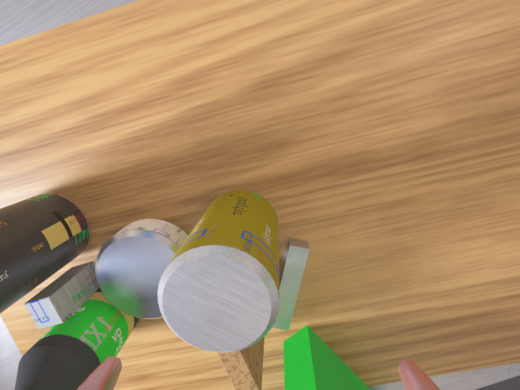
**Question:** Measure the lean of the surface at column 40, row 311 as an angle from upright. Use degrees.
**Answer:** 90

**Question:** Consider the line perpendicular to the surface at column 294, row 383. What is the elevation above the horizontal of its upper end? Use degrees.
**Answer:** 0

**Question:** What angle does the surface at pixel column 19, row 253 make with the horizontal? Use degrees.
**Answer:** 90

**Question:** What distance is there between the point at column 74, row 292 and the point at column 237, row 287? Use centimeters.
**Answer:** 18.4

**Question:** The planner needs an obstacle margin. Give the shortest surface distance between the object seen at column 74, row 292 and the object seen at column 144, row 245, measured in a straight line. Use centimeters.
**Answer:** 1.8

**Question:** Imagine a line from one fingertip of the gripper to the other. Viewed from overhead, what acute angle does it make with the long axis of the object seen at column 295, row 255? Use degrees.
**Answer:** 79

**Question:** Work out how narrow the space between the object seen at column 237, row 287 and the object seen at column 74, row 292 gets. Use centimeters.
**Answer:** 11.6

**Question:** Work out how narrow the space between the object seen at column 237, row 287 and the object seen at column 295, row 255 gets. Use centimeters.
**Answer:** 1.1

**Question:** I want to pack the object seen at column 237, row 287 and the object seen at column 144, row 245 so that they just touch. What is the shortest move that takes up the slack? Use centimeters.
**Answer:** 1.3

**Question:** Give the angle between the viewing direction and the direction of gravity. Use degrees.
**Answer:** 16

